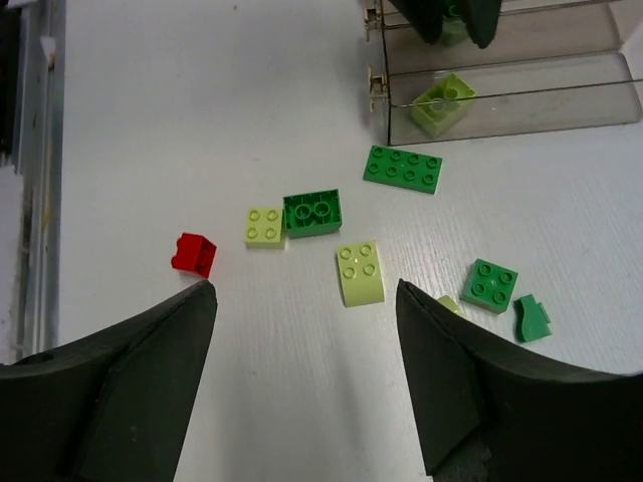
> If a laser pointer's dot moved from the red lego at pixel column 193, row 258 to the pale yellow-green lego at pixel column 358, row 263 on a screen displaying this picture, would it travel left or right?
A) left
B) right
B
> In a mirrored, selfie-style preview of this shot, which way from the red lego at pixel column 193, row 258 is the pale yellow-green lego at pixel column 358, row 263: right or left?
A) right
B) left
B
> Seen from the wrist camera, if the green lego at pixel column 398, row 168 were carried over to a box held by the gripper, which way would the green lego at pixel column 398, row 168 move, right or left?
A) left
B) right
A
